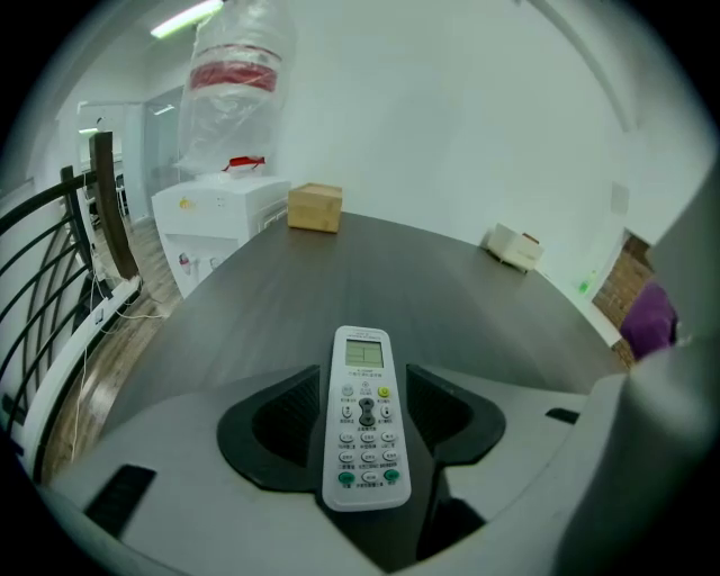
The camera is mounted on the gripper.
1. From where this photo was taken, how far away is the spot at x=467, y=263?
Approximately 42.2 cm.
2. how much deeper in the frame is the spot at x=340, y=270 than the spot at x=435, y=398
Something like 19.7 cm.
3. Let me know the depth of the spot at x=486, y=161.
The spot at x=486, y=161 sits about 45.0 cm away.
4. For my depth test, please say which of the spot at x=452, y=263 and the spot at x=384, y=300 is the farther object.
The spot at x=452, y=263 is the more distant one.
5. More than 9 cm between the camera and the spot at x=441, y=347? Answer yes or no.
yes
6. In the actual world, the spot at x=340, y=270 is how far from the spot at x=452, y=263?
They're about 29.1 cm apart.
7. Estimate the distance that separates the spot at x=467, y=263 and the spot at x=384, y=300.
About 33.6 cm, straight-line.
